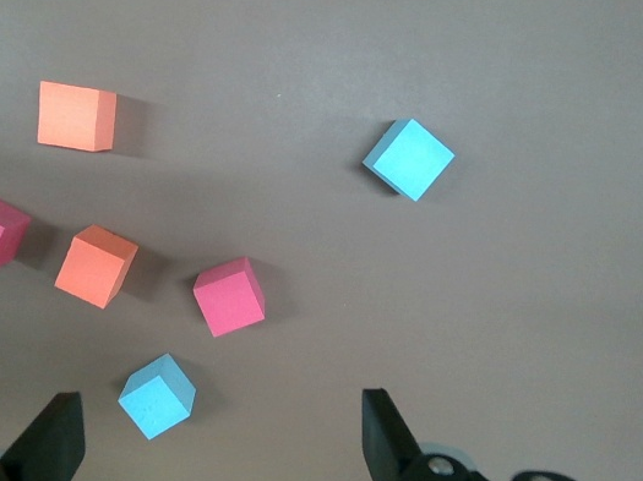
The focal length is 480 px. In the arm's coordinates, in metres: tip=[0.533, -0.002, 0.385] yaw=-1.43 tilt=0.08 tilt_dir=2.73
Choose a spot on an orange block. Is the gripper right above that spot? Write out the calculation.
Orange block: at (98, 258)
Going straight down, the gripper lands at: (257, 212)
Offset right in the picture ≈ -0.166 m
Offset up in the picture ≈ -0.039 m
Picture right, in the arm's axes = (cos(yaw), sin(yaw)) = (cos(-1.43), sin(-1.43)) = (0.140, -0.990)
Picture up, in the arm's axes = (-sin(yaw), cos(yaw)) = (0.990, 0.140)
Move = offset right * picture right + offset up * picture up = -0.166 * (0.140, -0.990) + (-0.039) * (0.990, 0.140) = (-0.062, 0.159) m
Target = tip + move = (0.533, -0.002) + (-0.062, 0.159) = (0.471, 0.157) m
Distance to move = sqrt((-0.062)^2 + 0.159^2) = 0.171 m
Lined up (within 0.02 m)? 0.171 >= 0.02, so no
